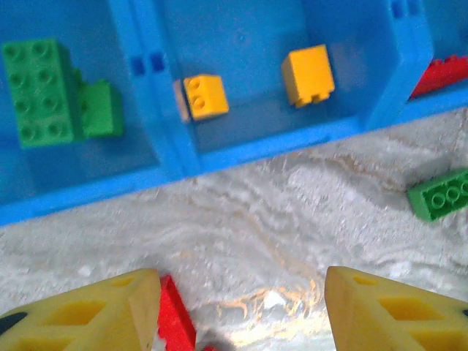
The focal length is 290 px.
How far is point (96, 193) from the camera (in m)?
0.209
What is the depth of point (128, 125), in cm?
25.9
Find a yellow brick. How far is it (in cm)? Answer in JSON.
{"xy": [306, 69], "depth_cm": 24.1}
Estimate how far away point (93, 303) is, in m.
0.070
